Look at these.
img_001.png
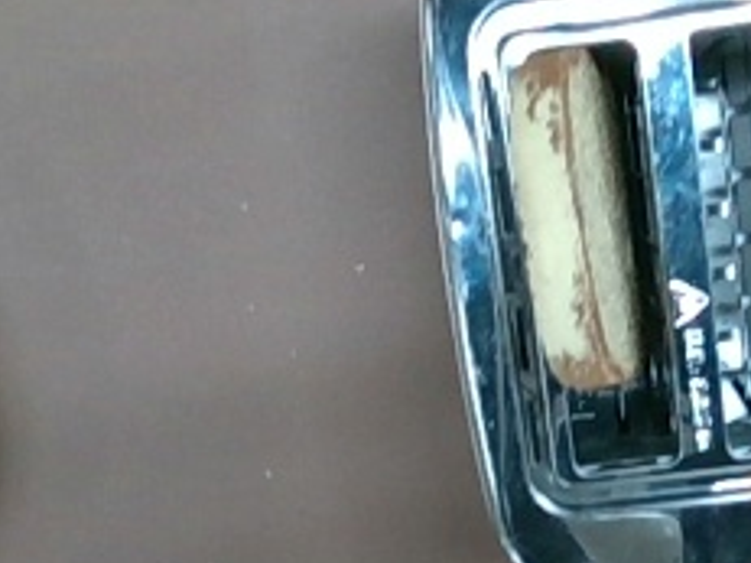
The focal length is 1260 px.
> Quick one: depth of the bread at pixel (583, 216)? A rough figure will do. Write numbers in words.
four hundred eleven millimetres
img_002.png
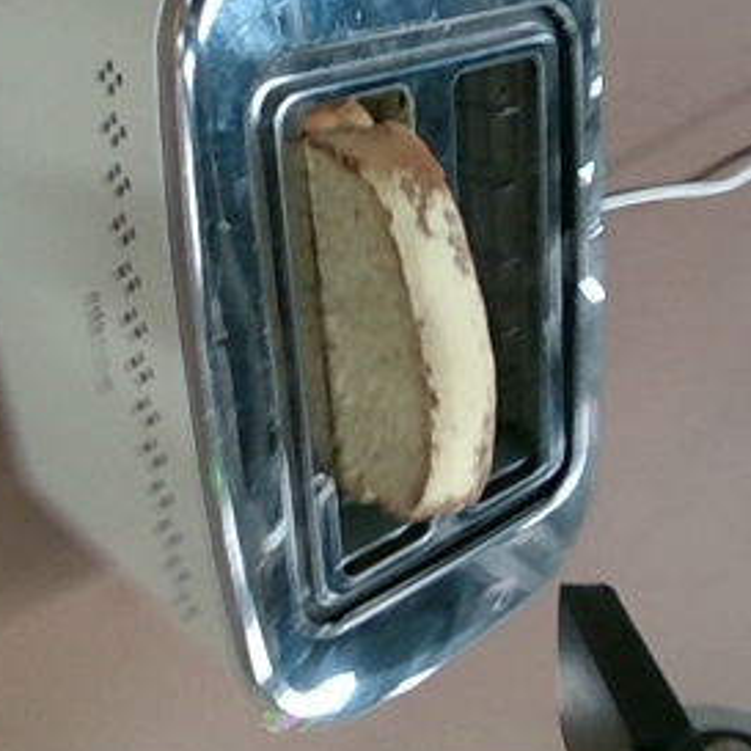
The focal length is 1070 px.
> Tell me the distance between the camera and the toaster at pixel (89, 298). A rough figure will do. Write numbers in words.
three hundred six millimetres
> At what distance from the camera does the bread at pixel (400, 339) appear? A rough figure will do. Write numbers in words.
two hundred fifty-three millimetres
